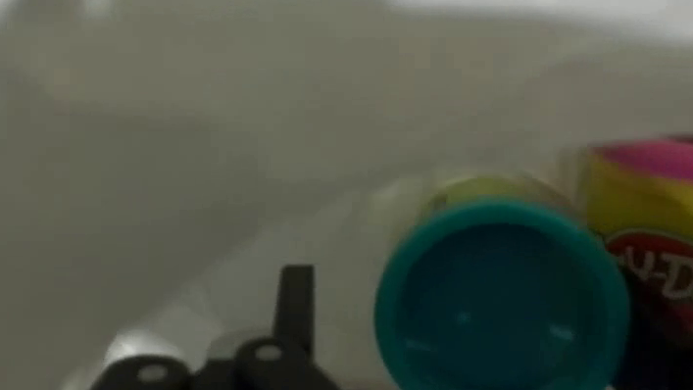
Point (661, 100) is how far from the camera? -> Roughly 7.4 in from the viewpoint.
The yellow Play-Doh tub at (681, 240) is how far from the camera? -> Roughly 6.3 in from the viewpoint.
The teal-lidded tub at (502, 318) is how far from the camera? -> Roughly 6.4 in from the viewpoint.
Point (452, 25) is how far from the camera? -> Roughly 7.4 in from the viewpoint.
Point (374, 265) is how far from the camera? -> Roughly 7.9 in from the viewpoint.
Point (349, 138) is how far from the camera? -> Roughly 7.8 in from the viewpoint.
